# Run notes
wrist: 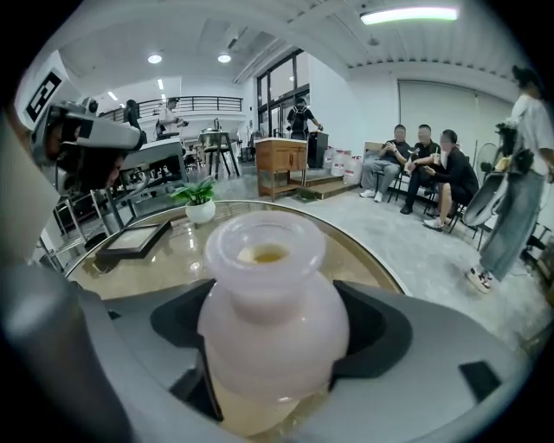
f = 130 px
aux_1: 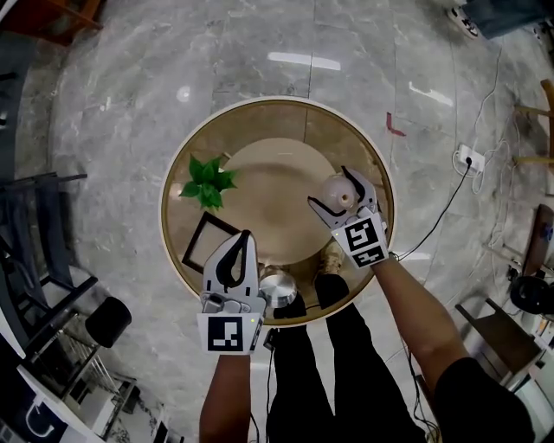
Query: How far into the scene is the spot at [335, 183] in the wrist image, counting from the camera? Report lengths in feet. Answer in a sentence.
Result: It's 7.5 feet away.
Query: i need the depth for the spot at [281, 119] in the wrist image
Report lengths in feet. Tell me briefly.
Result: Roughly 14.7 feet from the viewpoint.
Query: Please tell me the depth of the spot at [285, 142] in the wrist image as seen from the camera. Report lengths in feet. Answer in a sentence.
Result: The spot at [285, 142] in the wrist image sits about 4.5 feet away.
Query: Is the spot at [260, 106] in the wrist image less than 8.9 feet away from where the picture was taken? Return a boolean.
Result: False
